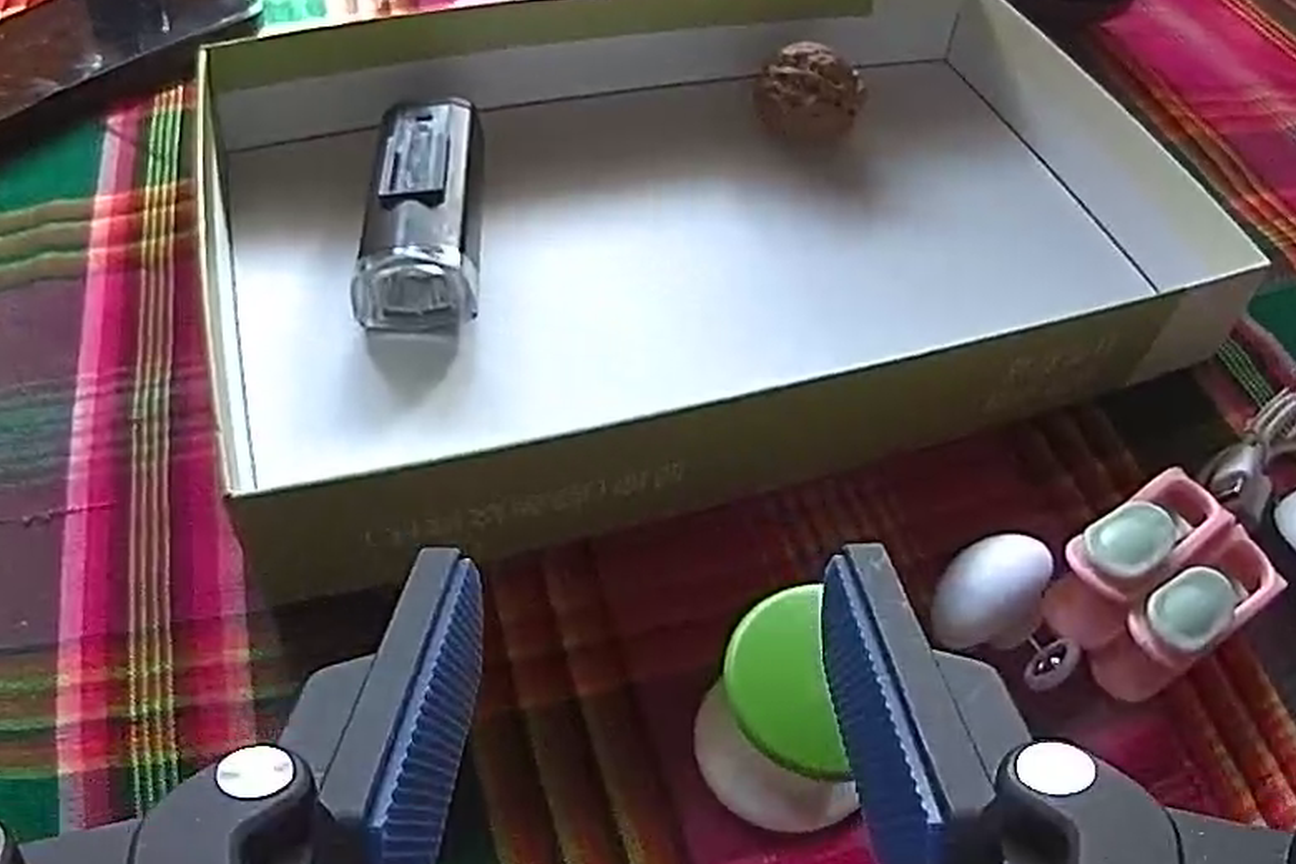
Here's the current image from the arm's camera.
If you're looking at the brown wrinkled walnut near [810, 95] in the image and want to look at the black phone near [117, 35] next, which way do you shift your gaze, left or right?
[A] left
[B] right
[A]
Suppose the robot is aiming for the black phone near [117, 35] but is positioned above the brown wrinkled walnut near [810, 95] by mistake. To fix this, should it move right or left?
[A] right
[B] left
[B]
